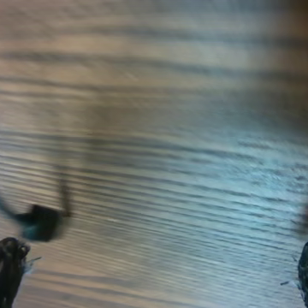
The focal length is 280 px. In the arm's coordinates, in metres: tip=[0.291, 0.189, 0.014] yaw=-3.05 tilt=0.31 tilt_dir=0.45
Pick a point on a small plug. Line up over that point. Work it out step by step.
Small plug: at (42, 223)
Spot straight below the gripper: (182, 208)
Gap right in the picture ≈ -0.080 m
Gap up in the picture ≈ -0.035 m
Picture right, in the arm's axes = (cos(yaw), sin(yaw)) = (cos(-3.05), sin(-3.05)) = (-0.996, -0.091)
Picture up, in the arm's axes = (-sin(yaw), cos(yaw)) = (0.091, -0.996)
Move = gap right * picture right + gap up * picture up = -0.080 * (-0.996, -0.091) + (-0.035) * (0.091, -0.996) = (0.076, 0.042) m
New position = tip + move = (0.291, 0.189) + (0.076, 0.042) = (0.367, 0.231) m
Distance to move = sqrt(0.076^2 + 0.042^2) = 0.087 m
Lined up already (within 0.02 m)? 0.087 >= 0.02, so no
